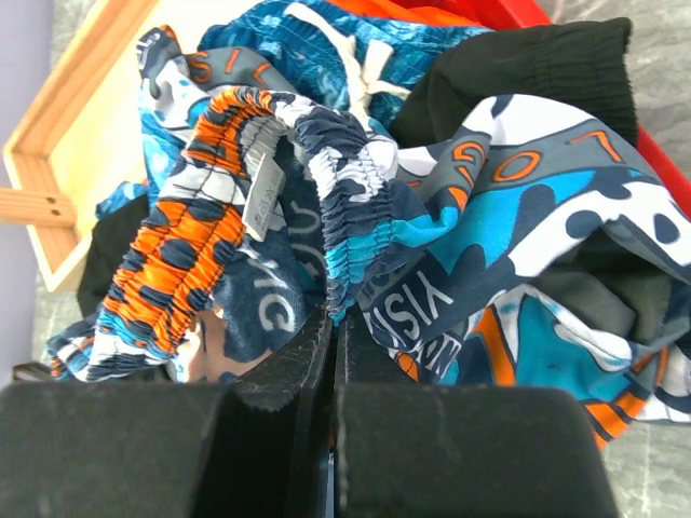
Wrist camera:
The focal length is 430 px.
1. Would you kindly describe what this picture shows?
A dark two-jawed gripper is over a pile of colourful patterned clothing with elastic waistbands, with a light wooden object and something red nearby.
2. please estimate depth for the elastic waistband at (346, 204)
That's 11.6 centimetres.
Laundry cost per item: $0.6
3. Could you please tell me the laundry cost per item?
The laundry cost is $0.6 per item.
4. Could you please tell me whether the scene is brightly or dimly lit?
Brightly lit
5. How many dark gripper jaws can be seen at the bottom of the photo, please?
Two
